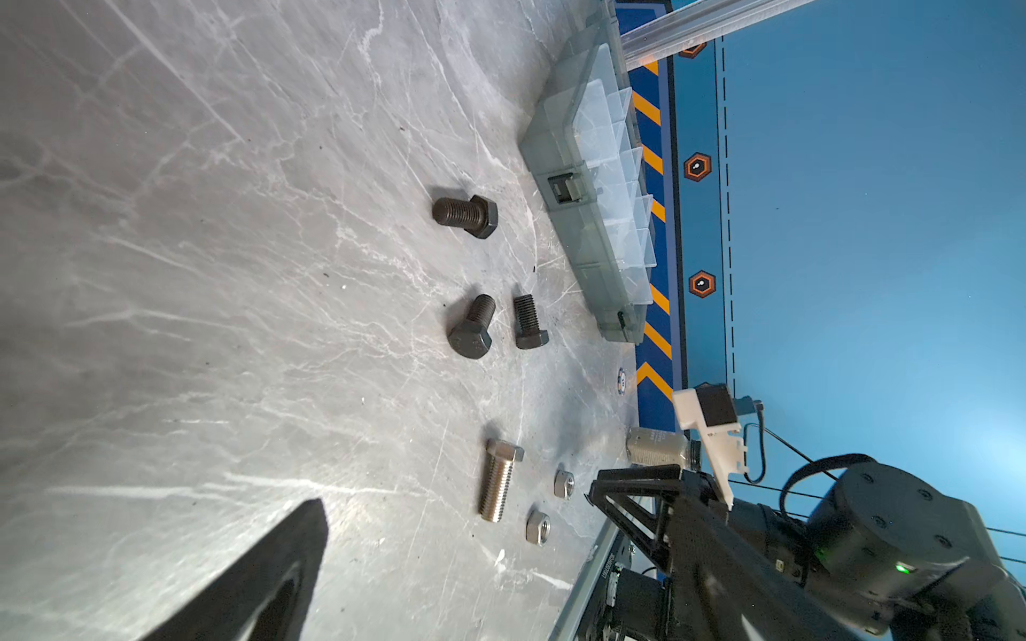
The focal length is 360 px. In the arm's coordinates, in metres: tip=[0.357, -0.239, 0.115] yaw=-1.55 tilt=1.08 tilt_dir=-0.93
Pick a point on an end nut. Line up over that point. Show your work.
End nut: pixel (539, 526)
Going straight down, the gripper lands at: (291, 457)
Error right in the picture ≈ 0.207 m
Error up in the picture ≈ -0.103 m
Picture right, in the arm's axes = (cos(yaw), sin(yaw)) = (cos(-1.55), sin(-1.55)) = (0.021, -1.000)
Picture up, in the arm's axes = (-sin(yaw), cos(yaw)) = (1.000, 0.021)
Move = error right · picture right + error up · picture up = 0.207 · (0.021, -1.000) + (-0.103) · (1.000, 0.021) = (-0.099, -0.209) m
New position = tip + move = (0.357, -0.239) + (-0.099, -0.209) = (0.258, -0.448) m
Distance to move = √((-0.099)² + (-0.209)²) = 0.231 m
Lined up before moving (within 0.02 m)? 0.231 ≥ 0.02, so no
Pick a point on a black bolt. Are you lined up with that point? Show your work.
Black bolt: pixel (532, 337)
Going straight down, the gripper lands at: (291, 457)
Error right in the picture ≈ 0.178 m
Error up in the picture ≈ 0.048 m
Picture right, in the arm's axes = (cos(yaw), sin(yaw)) = (cos(-1.55), sin(-1.55)) = (0.021, -1.000)
Picture up, in the arm's axes = (-sin(yaw), cos(yaw)) = (1.000, 0.021)
Move = error right · picture right + error up · picture up = 0.178 · (0.021, -1.000) + 0.048 · (1.000, 0.021) = (0.052, -0.177) m
New position = tip + move = (0.357, -0.239) + (0.052, -0.177) = (0.409, -0.416) m
Distance to move = √(0.052² + (-0.177)²) = 0.184 m
Lined up (within 0.02 m)? 0.184 ≥ 0.02, so no
